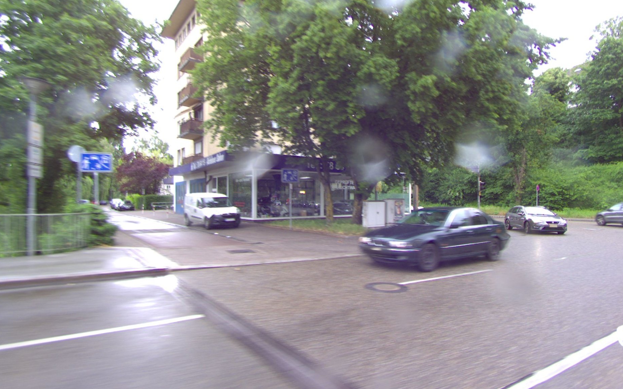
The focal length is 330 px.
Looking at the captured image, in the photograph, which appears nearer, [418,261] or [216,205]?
[418,261]

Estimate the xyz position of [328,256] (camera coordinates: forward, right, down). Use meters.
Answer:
(9.29, 0.49, 1.67)

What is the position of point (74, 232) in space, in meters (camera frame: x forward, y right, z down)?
(9.66, -6.89, 1.07)

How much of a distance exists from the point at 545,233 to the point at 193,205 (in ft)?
59.9

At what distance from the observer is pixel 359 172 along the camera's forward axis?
16.7 meters

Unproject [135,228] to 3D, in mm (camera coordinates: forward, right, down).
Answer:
(15255, -8098, 1520)

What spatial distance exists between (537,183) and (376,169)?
32498 mm

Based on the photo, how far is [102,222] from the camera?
10.3 m

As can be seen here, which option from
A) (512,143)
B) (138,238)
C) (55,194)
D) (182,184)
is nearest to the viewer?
(138,238)

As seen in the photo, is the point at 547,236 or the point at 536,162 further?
the point at 536,162

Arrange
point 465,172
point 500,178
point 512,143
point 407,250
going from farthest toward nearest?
point 465,172 → point 500,178 → point 512,143 → point 407,250

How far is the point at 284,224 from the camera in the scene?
17.0 metres

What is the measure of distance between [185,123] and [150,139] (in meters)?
59.1

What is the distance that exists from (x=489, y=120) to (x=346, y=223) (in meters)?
6.67

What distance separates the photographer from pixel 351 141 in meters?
14.5

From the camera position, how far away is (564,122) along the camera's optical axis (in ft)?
158

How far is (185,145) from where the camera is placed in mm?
30771

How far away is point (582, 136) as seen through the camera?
44281mm

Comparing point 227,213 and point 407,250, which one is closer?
point 407,250

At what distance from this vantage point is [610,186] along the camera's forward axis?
3535 centimetres

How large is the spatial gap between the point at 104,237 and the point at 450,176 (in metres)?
46.0

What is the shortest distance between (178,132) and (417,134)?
68.7 feet

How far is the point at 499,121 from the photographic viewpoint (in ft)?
40.5
